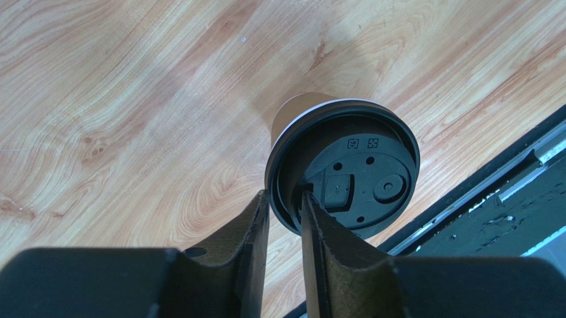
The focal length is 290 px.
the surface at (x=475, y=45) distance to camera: 24cm
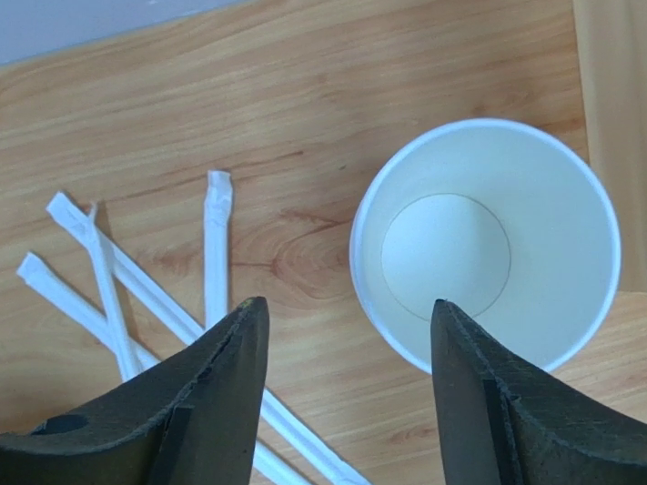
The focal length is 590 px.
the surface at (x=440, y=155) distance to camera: 22cm
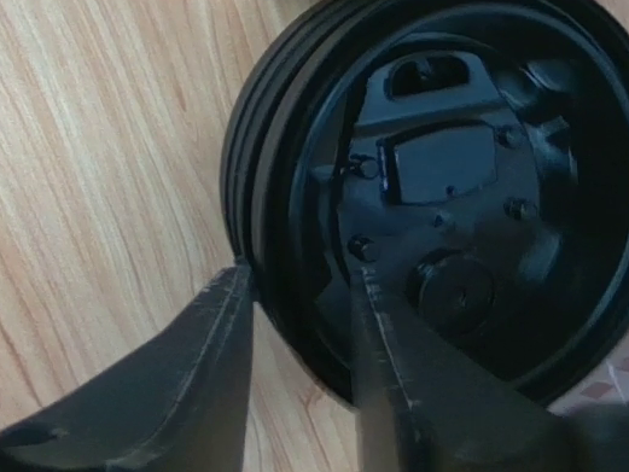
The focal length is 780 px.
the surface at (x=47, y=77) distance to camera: 16cm
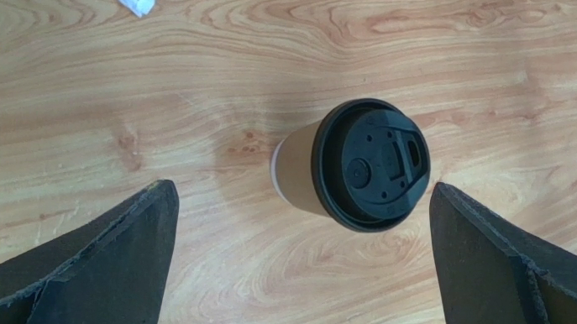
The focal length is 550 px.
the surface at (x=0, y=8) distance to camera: 34cm
